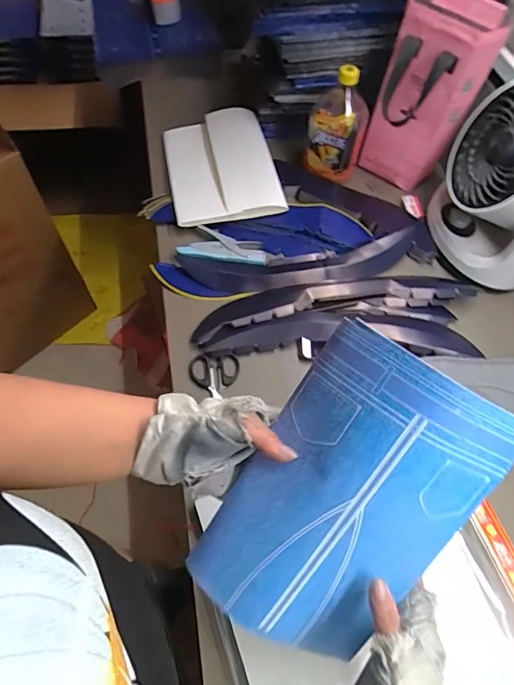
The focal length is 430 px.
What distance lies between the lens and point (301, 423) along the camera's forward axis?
0.374 metres

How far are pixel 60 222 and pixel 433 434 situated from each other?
77.81 inches

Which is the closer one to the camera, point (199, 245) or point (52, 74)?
point (199, 245)

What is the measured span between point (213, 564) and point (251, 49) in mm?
963

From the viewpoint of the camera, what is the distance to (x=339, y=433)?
14.01 inches

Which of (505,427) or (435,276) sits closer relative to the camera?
(505,427)

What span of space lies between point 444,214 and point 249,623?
72.9cm

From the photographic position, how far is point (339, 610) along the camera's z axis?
392 mm

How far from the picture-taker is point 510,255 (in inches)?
27.20

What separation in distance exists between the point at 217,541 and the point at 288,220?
58.6 centimetres

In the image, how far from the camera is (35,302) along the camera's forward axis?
132.4cm

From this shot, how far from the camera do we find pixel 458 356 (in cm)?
65.6

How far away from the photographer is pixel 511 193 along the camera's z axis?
0.622 meters

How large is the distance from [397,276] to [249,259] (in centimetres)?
26.9

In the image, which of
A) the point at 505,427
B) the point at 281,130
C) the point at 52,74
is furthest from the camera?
the point at 52,74

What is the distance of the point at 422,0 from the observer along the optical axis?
0.691 metres

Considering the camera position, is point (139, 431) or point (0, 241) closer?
point (139, 431)

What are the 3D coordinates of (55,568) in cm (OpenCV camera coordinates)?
(-8.9, 9.9, 19.1)

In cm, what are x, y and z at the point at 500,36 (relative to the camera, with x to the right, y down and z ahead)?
(36.4, -45.7, 64.8)

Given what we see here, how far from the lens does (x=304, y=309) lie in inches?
27.98

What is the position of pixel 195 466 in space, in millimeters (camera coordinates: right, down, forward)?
(-53, 107, 374)

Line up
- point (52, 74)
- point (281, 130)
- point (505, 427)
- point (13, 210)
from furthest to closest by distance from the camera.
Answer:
point (52, 74) → point (13, 210) → point (281, 130) → point (505, 427)

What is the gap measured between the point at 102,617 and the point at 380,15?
955 mm
